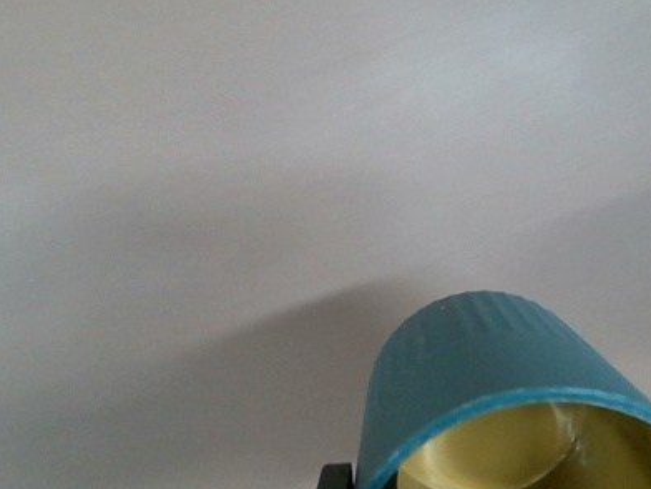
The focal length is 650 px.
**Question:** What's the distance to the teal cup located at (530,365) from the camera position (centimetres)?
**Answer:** 13.2

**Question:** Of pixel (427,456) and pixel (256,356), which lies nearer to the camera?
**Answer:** pixel (427,456)

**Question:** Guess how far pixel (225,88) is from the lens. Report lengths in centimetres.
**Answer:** 28.7

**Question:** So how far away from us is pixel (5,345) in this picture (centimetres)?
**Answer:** 30.4

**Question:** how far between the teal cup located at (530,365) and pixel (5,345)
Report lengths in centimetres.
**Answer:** 25.4

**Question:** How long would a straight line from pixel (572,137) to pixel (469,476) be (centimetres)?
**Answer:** 16.6

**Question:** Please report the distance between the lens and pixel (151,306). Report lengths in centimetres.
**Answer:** 30.2

